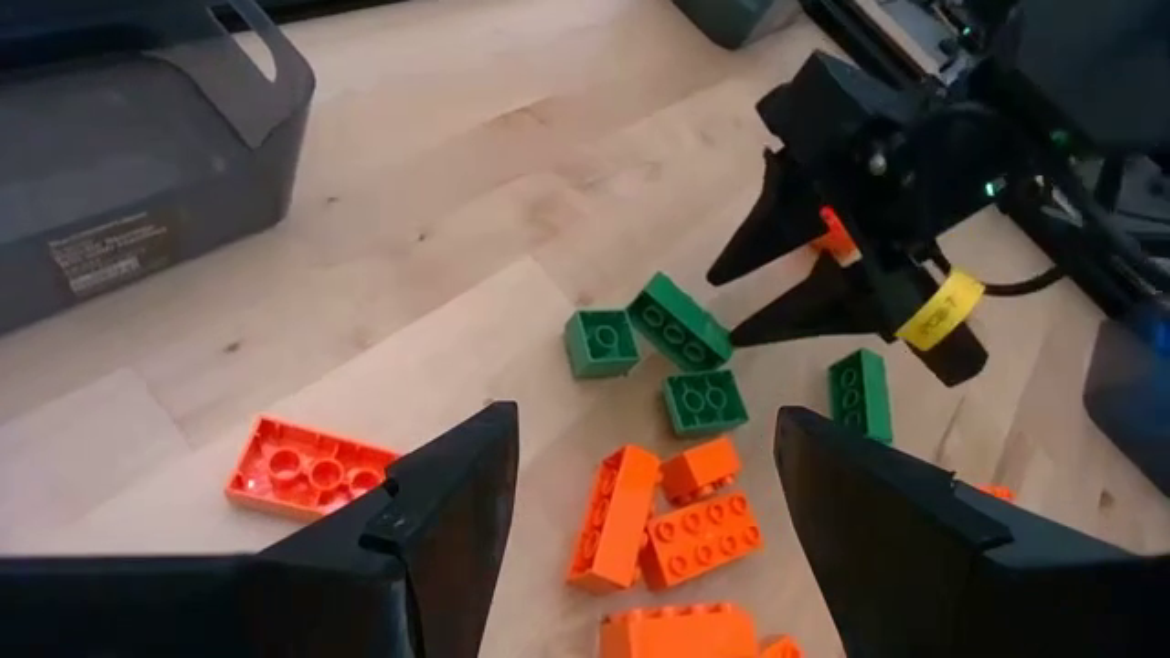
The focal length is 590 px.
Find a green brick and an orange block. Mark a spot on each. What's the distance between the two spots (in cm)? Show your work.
Green brick: pixel (671, 320), depth ≈ 35.4 cm
Orange block: pixel (604, 569), depth ≈ 25.9 cm
Difference across the image ≈ 11.9 cm
Depth difference = 35.4 − 25.9 = 9.5 cm
Distance = √(difference across the image² + depth difference²) = √(11.9² + 9.5²) = 15.2 cm
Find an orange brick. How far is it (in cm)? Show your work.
Pixel: (701, 472)
Edges: (664, 487), (738, 455)
Apparent size = √((738 − 664)² + (487 − 455)²) = 81 px
Physical size ≈ 4.2 cm
Distance from the camera = focal length × physical size ÷ apparent size = 590 × 4.2 ÷ 81 = 30.6 cm
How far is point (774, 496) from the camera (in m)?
0.351
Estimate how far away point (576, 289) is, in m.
0.362
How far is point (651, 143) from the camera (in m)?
0.455
